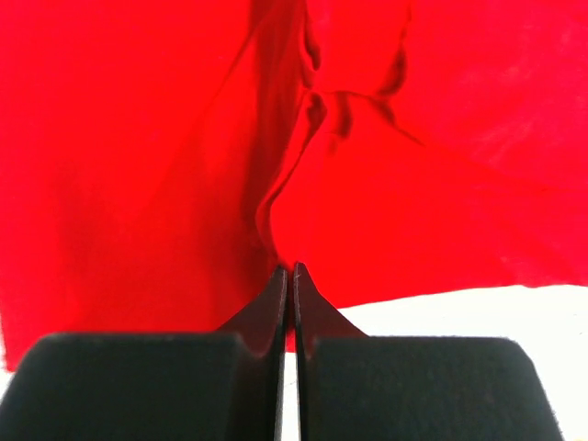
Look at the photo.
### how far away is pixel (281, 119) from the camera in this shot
Somewhere near 0.178 meters.

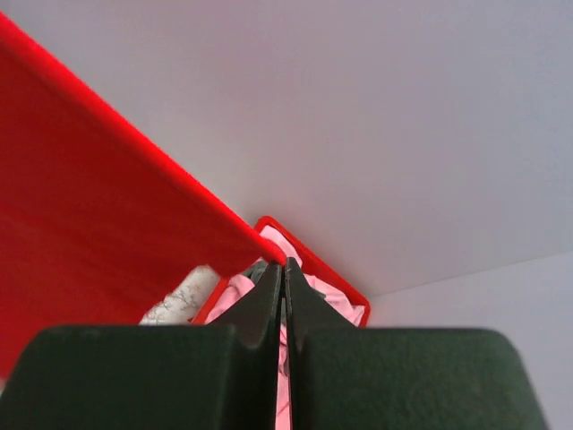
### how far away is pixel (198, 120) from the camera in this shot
Somewhere near 0.565 meters.

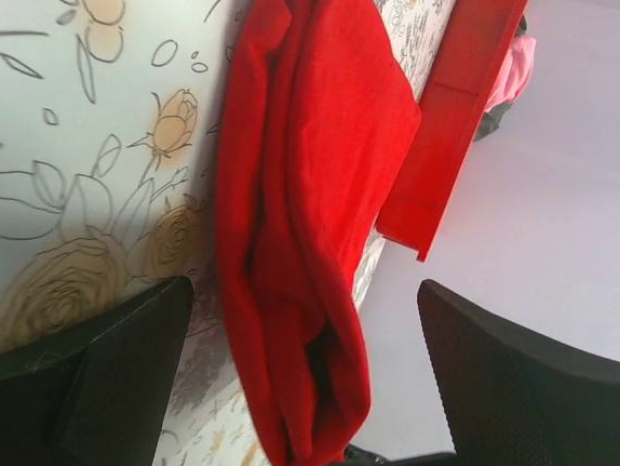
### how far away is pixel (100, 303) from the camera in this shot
Somewhere near 0.115 meters.

